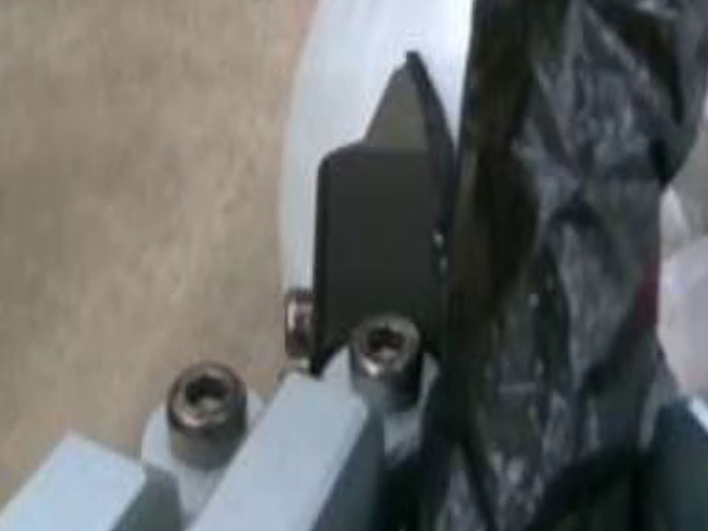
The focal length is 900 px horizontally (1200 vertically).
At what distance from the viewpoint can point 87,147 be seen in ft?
1.56

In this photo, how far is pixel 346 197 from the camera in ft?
0.39

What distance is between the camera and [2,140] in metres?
0.46

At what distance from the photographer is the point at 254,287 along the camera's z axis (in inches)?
19.34

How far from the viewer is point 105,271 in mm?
465

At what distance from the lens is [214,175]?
498 mm

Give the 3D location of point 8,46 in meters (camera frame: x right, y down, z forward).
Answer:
(-0.184, -0.088, 0.473)

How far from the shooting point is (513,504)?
87 mm

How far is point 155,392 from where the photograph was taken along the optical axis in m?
0.46

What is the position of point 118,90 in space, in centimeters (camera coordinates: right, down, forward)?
(-12.9, -7.2, 48.9)

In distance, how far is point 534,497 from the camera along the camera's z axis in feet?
0.28

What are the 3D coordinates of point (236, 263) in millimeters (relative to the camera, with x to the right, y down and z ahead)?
(-63, -2, 491)
